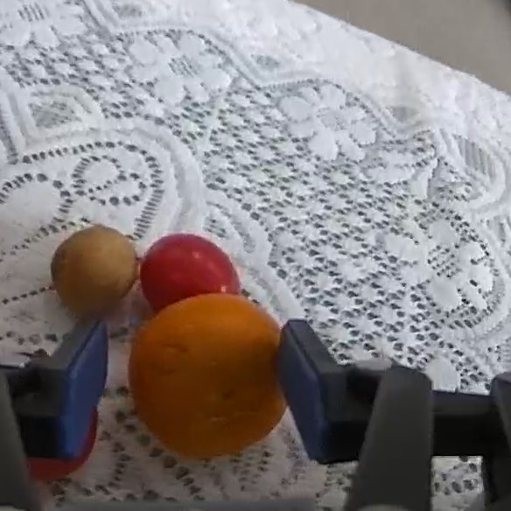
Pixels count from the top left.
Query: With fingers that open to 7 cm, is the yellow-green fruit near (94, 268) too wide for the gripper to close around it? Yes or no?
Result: No
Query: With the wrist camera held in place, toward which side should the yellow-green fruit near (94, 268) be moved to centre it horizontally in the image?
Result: Right
